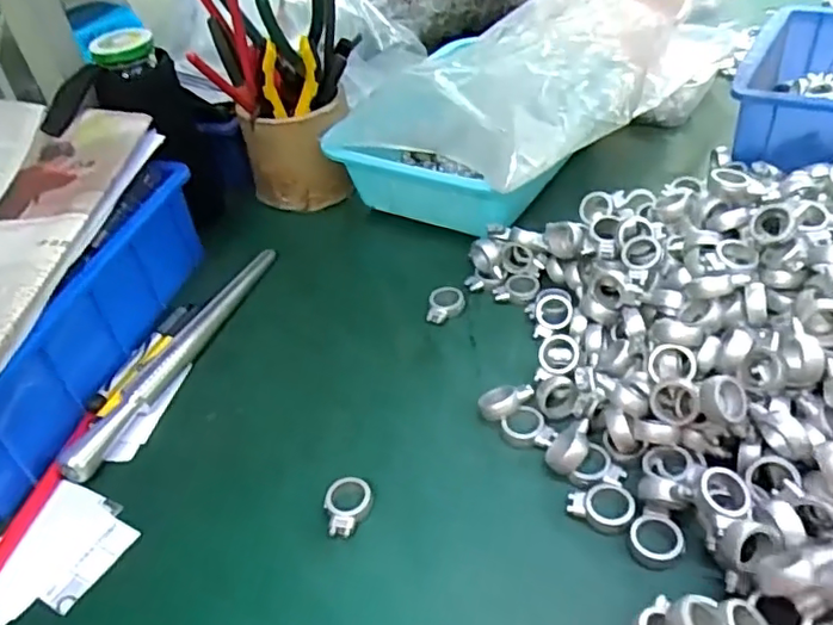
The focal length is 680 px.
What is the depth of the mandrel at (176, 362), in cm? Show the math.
Endpoints: (276, 256), (64, 477)
Physical size ≈ 22.1 cm
Apparent size = √((276 − 64)² + (477 − 256)²) = 306 px
Distance = focal length × physical size ÷ apparent size = 680 × 22.1 ÷ 306 = 49.1 cm
